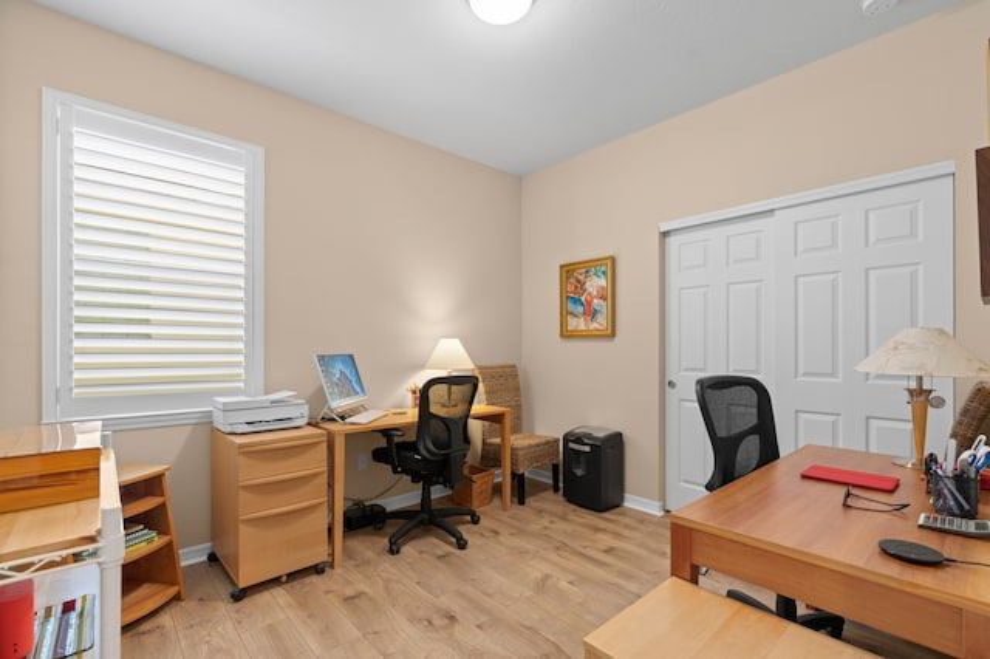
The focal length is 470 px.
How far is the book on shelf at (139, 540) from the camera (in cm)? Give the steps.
Endpoints: (124, 543), (157, 532)
Real size ≈ 15.6 cm
Size in the image = sqrt((157 - 124)^2 + (543 - 532)^2) = 35 px
Distance from the camera = focal length * real size / size in the image = 470 * 15.6 / 35 = 209.5 cm
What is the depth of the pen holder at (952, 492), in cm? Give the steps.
Endpoints: (931, 495), (978, 495)
Real size ≈ 12.3 cm
Size in the image = 978 - 931 = 47 px
Distance from the camera = focal length * real size / size in the image = 470 * 12.3 / 47 = 123.0 cm
